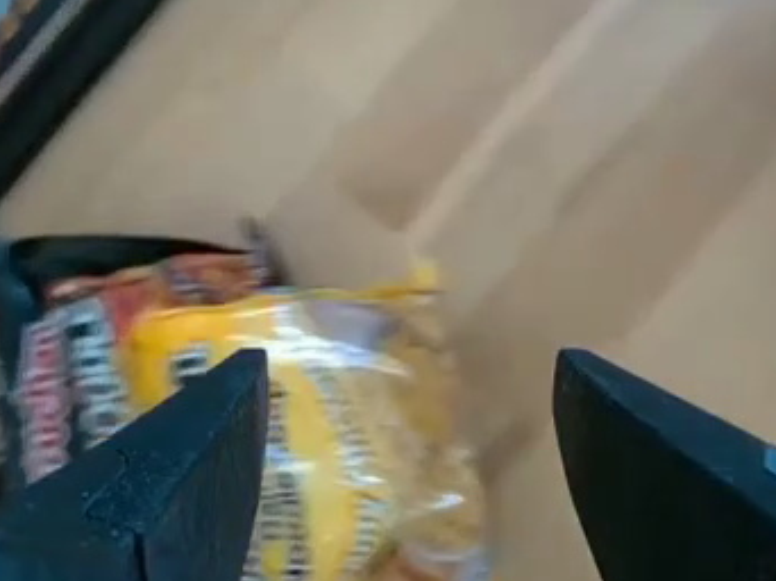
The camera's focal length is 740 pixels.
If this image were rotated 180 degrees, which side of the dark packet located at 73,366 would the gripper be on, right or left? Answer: left
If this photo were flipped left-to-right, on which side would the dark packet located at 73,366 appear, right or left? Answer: right
